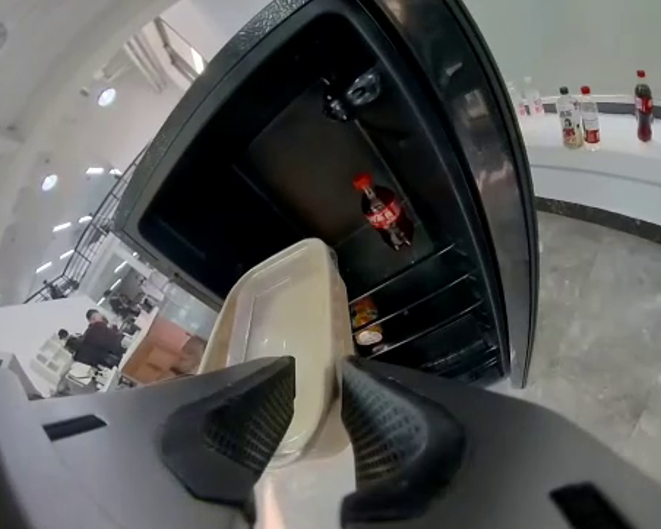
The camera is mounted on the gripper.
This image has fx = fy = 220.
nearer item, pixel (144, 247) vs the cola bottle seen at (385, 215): pixel (144, 247)
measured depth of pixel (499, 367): 0.71 metres
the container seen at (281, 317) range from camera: 0.17 metres
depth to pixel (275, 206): 0.56 metres
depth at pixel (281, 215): 0.58 metres
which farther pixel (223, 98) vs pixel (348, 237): pixel (348, 237)
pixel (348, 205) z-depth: 0.57 metres
